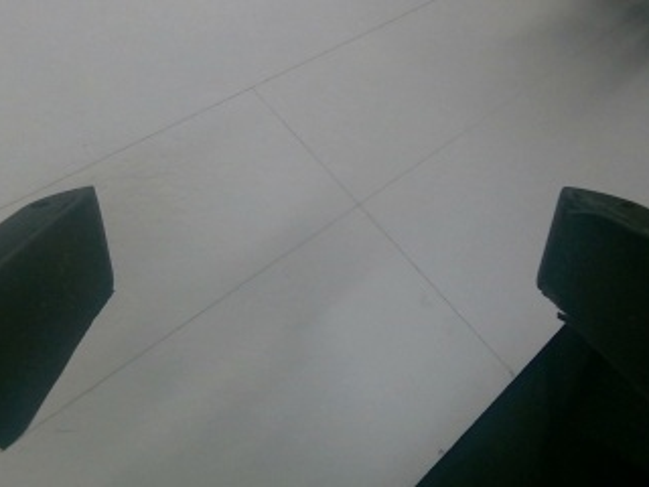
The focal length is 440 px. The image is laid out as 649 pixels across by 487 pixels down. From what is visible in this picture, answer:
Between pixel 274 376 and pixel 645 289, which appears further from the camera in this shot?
pixel 274 376

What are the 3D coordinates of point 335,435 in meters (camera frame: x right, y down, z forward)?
(0.004, 0.078, 0.179)

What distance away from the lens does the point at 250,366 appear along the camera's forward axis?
0.602 ft

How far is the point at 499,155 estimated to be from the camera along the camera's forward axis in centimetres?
26.2

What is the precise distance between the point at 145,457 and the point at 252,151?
0.491 ft

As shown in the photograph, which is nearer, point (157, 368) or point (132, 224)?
point (157, 368)

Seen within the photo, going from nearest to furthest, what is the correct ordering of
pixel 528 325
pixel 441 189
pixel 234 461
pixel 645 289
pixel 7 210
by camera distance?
1. pixel 645 289
2. pixel 234 461
3. pixel 7 210
4. pixel 528 325
5. pixel 441 189

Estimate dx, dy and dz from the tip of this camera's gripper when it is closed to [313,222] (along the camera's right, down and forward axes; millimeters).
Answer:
(-4, -6, 112)

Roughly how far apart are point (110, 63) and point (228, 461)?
0.214 metres

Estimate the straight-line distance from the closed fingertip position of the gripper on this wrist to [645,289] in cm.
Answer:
6.5

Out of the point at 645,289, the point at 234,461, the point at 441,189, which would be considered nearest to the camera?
the point at 645,289

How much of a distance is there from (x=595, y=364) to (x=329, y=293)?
0.429 ft

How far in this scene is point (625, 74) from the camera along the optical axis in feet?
1.039

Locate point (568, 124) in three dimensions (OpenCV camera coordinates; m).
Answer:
(0.152, -0.074, 0.284)

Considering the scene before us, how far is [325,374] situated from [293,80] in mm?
167

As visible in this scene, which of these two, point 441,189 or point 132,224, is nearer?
point 132,224

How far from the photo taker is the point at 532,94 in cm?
28.9

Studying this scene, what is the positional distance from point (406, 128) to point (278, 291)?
0.125 metres

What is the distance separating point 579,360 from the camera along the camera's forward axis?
0.709 feet

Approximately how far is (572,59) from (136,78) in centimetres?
28.7

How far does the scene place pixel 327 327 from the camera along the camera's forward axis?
19.8 centimetres

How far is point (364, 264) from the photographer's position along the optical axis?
21.5 cm

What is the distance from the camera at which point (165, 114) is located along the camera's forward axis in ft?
0.753

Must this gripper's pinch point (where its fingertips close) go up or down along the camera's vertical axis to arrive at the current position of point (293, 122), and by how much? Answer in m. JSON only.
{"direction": "up", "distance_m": 0.062}

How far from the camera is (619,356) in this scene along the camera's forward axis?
7.2cm

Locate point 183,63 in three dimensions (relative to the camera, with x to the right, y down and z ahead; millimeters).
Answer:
(-81, -103, 247)

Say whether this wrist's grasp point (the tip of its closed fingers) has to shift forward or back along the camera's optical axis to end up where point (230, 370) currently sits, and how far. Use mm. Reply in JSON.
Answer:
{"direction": "forward", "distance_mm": 74}
